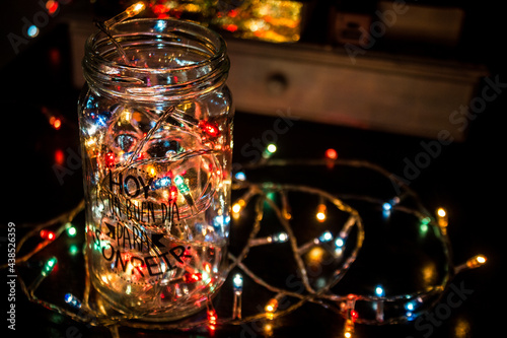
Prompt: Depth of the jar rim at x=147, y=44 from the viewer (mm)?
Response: 492

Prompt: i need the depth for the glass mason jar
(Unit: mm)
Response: 489

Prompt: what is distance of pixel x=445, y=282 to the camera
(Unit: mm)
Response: 526

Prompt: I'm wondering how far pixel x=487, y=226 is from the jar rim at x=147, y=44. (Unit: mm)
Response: 246

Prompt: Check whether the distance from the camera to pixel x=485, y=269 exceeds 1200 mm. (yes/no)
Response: No

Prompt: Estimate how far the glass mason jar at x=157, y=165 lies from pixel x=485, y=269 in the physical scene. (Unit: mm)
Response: 207

